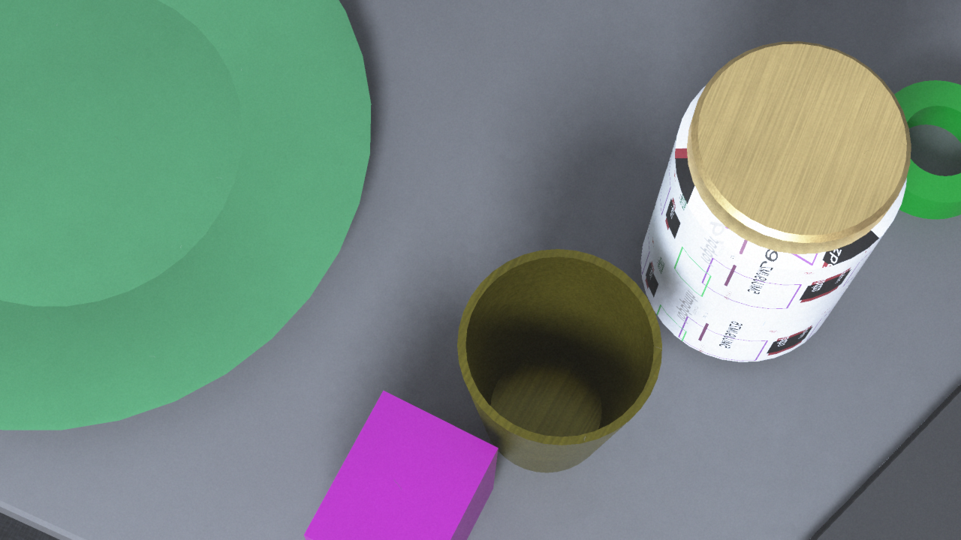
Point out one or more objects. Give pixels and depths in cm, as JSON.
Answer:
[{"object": "jar", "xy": [773, 199], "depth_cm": 57.0}]

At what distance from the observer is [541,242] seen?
709 millimetres

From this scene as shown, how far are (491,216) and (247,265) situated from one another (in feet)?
0.340

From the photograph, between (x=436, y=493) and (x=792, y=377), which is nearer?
(x=436, y=493)

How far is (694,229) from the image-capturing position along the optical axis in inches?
23.44

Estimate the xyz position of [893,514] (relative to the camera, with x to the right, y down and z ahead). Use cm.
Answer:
(16.2, 9.6, 66.5)

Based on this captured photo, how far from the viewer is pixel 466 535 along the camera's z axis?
0.656 metres

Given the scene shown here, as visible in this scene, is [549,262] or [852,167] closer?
[852,167]

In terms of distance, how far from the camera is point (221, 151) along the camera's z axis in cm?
71.5

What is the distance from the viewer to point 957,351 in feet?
2.285

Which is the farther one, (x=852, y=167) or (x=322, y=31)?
(x=322, y=31)

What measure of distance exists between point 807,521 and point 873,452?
0.131 feet

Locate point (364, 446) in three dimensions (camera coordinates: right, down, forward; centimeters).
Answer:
(-4.1, 6.3, 60.8)

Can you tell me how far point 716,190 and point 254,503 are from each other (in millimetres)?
228

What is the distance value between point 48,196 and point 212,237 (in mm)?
71

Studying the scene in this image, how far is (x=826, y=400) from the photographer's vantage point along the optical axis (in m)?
0.688

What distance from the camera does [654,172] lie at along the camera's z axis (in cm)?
72.0

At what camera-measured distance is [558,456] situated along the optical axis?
620mm
